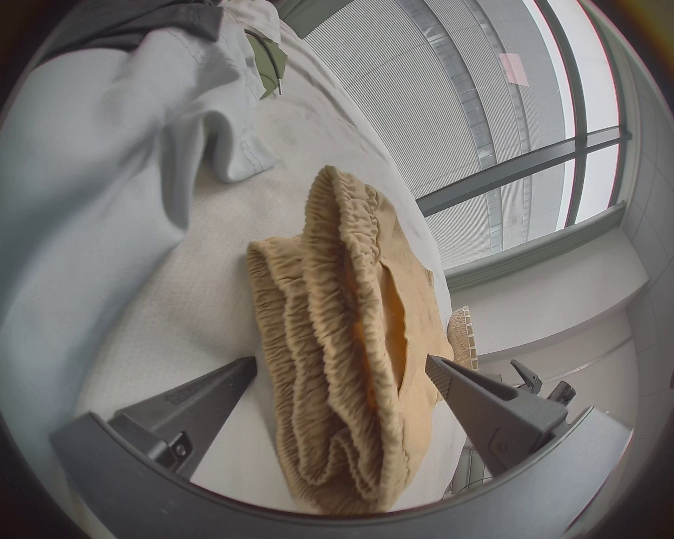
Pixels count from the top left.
Quick one: point (306, 181) nearer the lens than point (419, 233)?
[a] Yes
[b] No
a
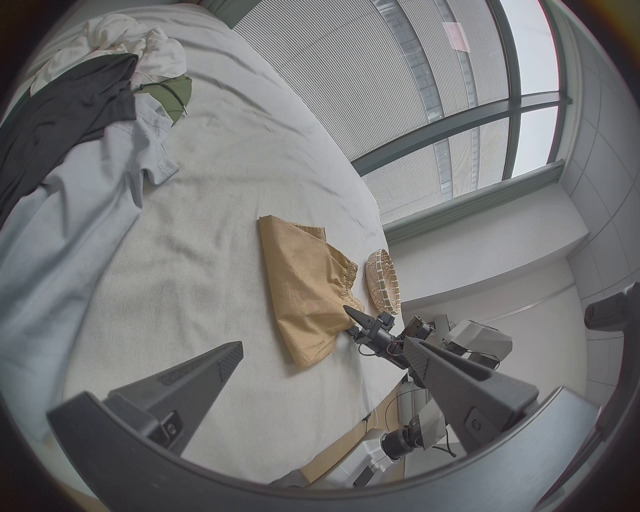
Quick one: point (181, 229) nearer the lens than point (264, 113)?
[a] Yes
[b] No
a
